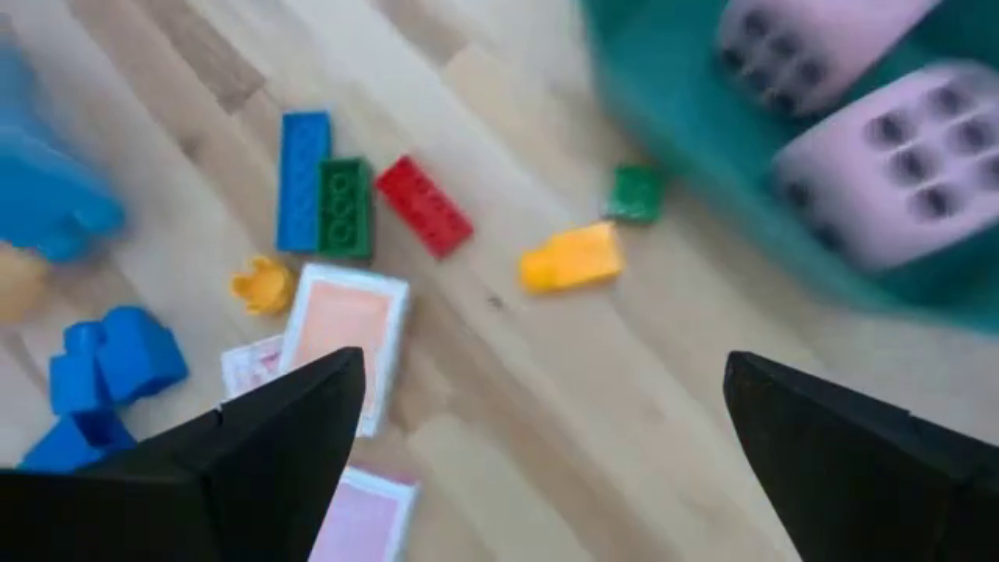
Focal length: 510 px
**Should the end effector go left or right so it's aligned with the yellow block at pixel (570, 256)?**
Right, judging by the image.

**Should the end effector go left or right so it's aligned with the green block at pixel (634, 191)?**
Right, judging by the image.

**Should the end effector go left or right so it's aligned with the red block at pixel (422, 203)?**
Left, judging by the image.

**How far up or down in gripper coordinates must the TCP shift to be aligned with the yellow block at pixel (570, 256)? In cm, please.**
For the arm to point straight at the yellow block at pixel (570, 256), its up/down shift in the tool frame is 3.3 cm down.

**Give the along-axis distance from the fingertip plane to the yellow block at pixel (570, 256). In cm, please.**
The yellow block at pixel (570, 256) is 18.5 cm ahead.

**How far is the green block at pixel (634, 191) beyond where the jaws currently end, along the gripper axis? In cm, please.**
Close to 20.9 cm.

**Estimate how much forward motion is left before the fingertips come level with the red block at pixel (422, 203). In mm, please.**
Around 223 mm forward.

